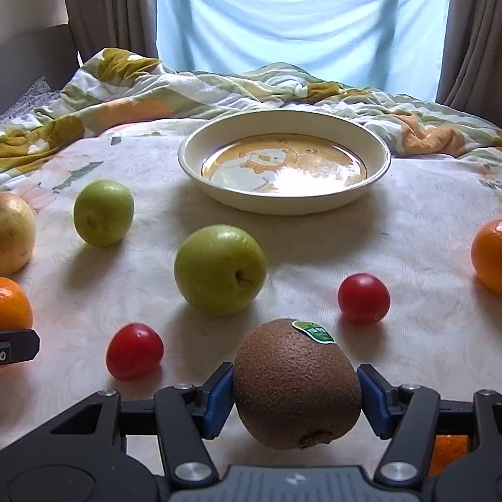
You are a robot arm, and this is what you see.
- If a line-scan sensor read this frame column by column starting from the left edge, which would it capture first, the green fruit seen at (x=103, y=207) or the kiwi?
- The green fruit.
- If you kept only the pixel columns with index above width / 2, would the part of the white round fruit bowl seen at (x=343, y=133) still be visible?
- Yes.
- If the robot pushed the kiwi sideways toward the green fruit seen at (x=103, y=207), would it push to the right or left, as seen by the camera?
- Left.
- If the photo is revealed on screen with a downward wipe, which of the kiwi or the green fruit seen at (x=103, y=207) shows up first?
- The green fruit.
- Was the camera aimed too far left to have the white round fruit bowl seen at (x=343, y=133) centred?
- Yes.
